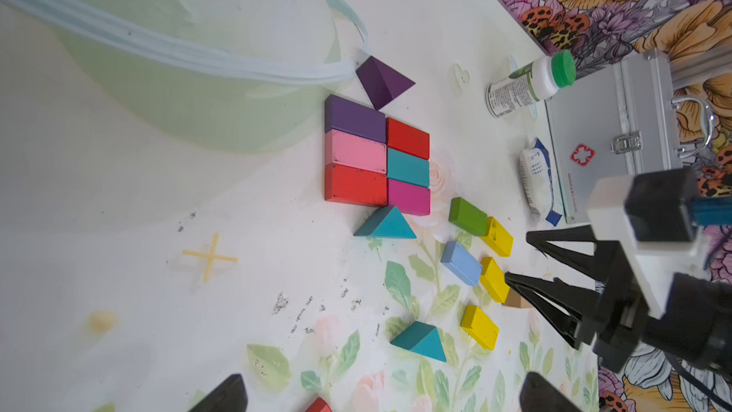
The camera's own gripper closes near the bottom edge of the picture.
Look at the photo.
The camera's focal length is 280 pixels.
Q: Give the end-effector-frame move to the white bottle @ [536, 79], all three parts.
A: I'd say 19.8cm to the right, 9.0cm up and 35.2cm forward.
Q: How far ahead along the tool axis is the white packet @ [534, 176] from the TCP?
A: Around 37.8cm to go.
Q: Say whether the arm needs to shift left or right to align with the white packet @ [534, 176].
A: Right, I think.
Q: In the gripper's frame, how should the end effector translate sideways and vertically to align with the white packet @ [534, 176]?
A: The alignment correction needed for the white packet @ [534, 176] in the end effector's frame is 23.8cm to the right and 4.0cm down.
